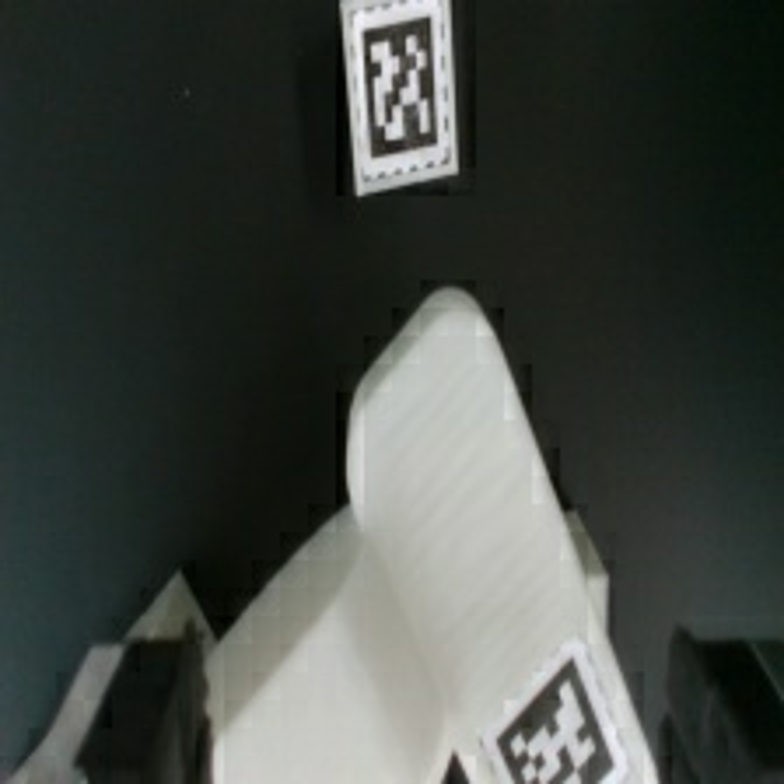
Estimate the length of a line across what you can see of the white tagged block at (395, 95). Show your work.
Physical size ≈ 2.9 cm
Edges: (350, 98), (452, 92)
Size in pixels = √((452 − 350)² + (98 − 92)²) = 102 px
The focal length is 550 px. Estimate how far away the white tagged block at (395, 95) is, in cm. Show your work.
Distance from the camera = focal length × physical size ÷ size in pixels = 550 × 2.9 ÷ 102 = 15.6 cm
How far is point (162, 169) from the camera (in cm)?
18.6
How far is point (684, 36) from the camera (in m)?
0.189
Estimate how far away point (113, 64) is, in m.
0.181
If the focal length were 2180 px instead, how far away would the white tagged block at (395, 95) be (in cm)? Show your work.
Distance from the camera = focal length × physical size ÷ size in pixels = 2180 × 2.9 ÷ 102 = 62.0 cm
